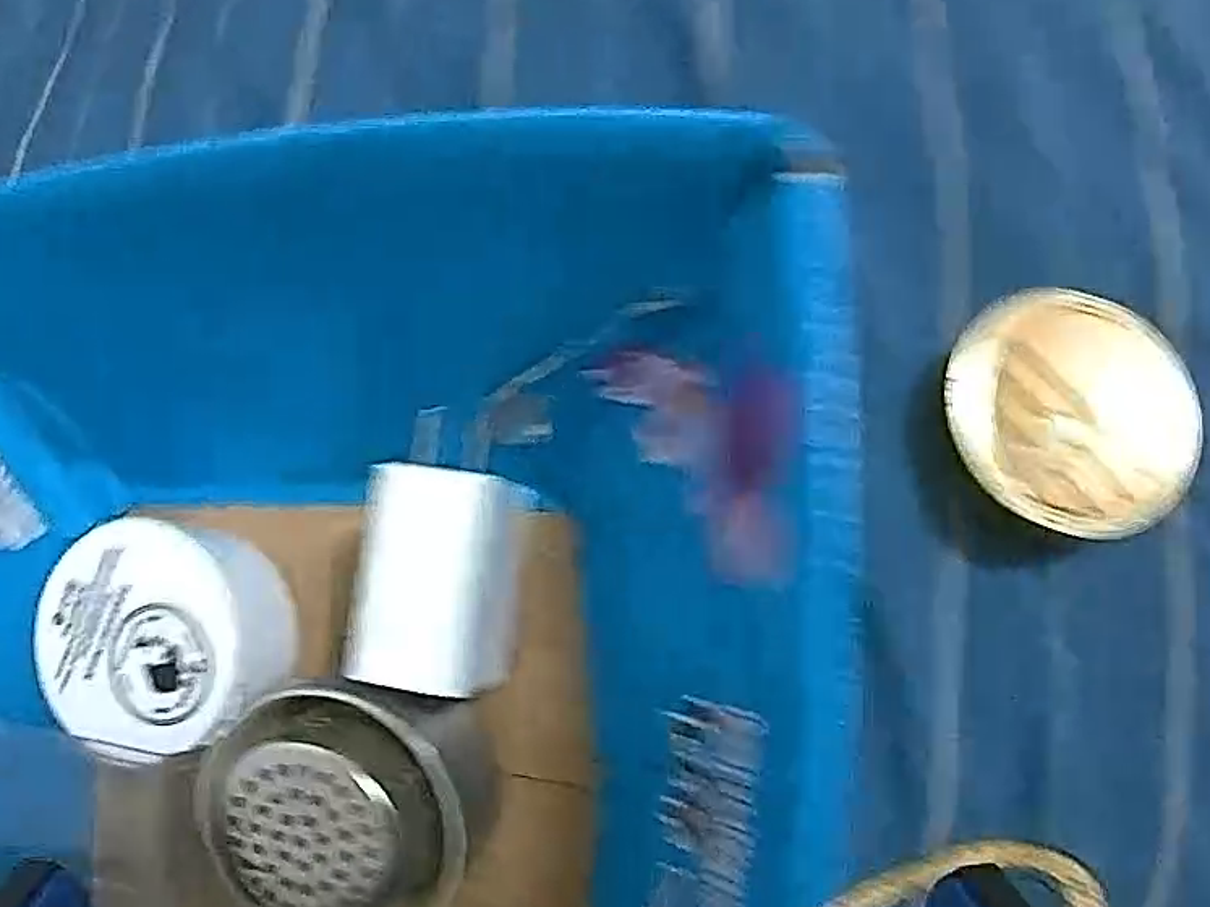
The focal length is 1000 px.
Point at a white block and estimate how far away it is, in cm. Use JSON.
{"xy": [441, 603], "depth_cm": 23.1}
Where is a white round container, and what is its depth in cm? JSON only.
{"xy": [157, 643], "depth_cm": 26.2}
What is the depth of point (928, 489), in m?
0.252
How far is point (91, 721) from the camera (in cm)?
26.4
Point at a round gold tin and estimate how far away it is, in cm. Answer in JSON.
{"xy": [1076, 433], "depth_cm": 22.2}
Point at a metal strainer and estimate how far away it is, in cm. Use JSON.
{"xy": [326, 818], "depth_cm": 22.9}
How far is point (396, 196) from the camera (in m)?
0.193
